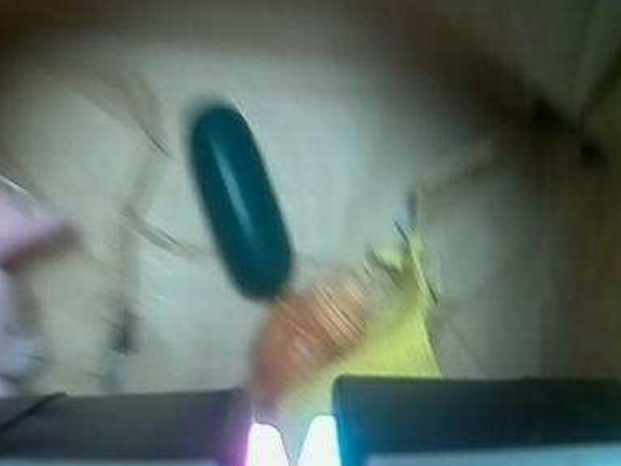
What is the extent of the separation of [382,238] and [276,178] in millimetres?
52

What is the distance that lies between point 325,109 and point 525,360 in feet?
0.45

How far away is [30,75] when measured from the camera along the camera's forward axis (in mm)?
227

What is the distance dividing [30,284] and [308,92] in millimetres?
145

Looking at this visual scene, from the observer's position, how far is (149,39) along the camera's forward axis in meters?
0.23

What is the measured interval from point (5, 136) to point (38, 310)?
78 mm

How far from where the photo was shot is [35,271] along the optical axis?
215mm

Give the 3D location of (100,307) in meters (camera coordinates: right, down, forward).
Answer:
(-0.087, 0.031, 0.217)

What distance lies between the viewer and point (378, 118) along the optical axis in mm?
238

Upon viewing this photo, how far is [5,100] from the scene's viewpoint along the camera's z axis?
224 millimetres

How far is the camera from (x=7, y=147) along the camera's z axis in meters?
0.22

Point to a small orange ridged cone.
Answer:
(303, 329)

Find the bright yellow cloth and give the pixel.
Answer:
(383, 326)

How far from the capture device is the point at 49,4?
211 millimetres

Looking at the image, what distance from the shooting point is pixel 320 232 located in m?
0.23

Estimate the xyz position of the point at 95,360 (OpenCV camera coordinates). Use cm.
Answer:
(-8.8, 5.2, 21.3)
